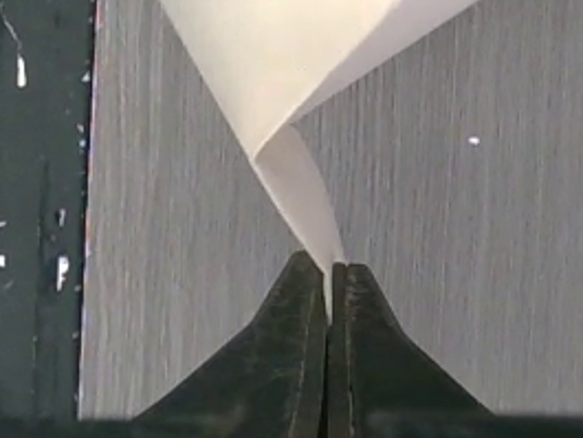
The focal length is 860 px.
Query: closer to camera: the surface at (458,119) or the surface at (344,9)?
Result: the surface at (344,9)
Query: How far away does the surface at (390,205) sit from the point where this was shot? Spell it out.
Result: forty-three centimetres
Query: Give me the range from the camera to the surface at (520,304). Spell it out.
Result: forty-five centimetres
Query: Work out how far the surface at (355,36) is from the camera's viewpoint. Spell it out.
Result: eleven centimetres
Query: Say the depth of the surface at (436,265). Spell it out.
Result: forty-four centimetres
